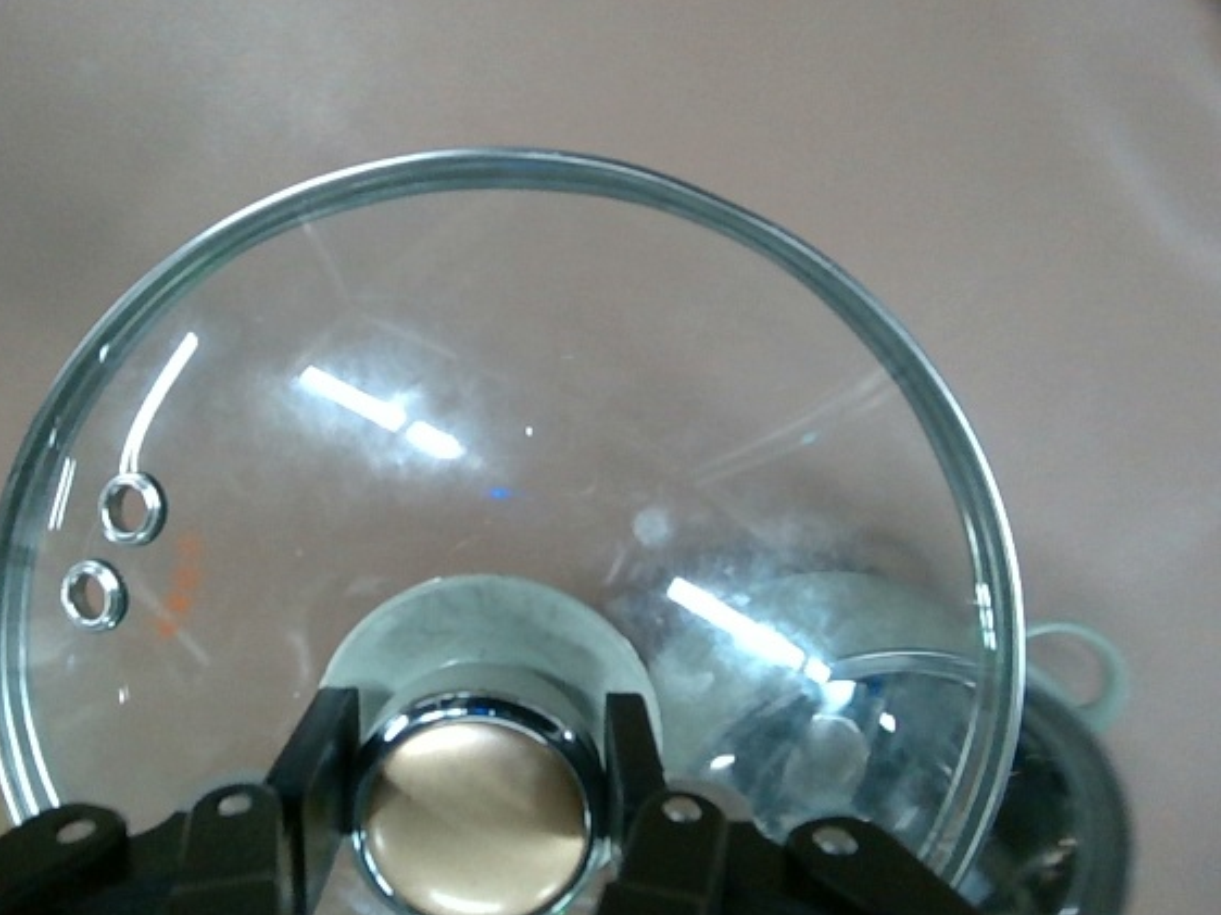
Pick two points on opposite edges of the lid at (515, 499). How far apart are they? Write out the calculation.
True span ≈ 21.7 cm
Opposite edges: (16, 469), (1005, 530)
Apparent span = √((1005 − 16)² + (530 − 469)²) = 991 px
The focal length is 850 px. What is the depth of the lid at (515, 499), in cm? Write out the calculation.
Distance from the camera = focal length × true span ÷ apparent span = 850 × 21.7 ÷ 991 = 18.6 cm
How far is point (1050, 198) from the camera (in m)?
0.491
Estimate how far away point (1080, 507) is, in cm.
52.0
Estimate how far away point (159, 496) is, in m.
0.188
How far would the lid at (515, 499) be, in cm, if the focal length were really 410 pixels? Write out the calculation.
Distance from the camera = focal length × true span ÷ apparent span = 410 × 21.7 ÷ 991 = 9.0 cm
